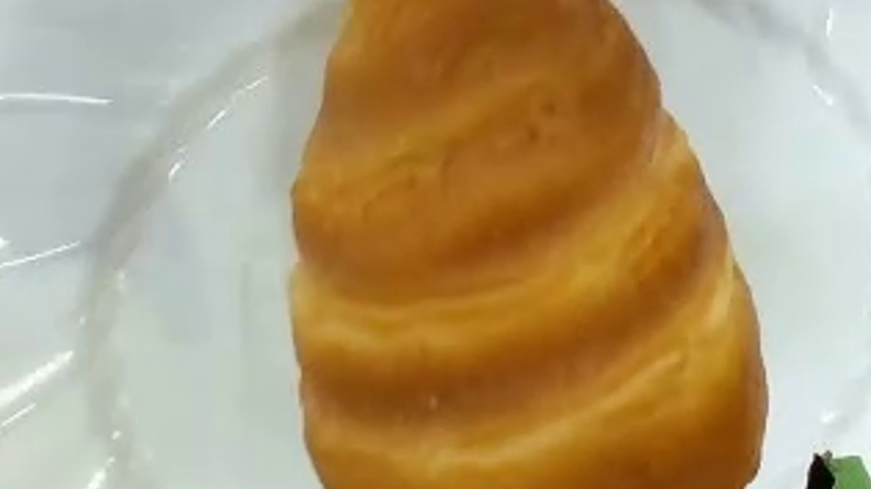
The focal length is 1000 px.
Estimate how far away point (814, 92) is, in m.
0.146
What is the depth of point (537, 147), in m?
0.116
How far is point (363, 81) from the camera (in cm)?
11.9
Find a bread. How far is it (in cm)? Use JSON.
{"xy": [529, 335], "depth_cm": 12.2}
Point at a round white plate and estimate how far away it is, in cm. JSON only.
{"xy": [67, 230], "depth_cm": 14.0}
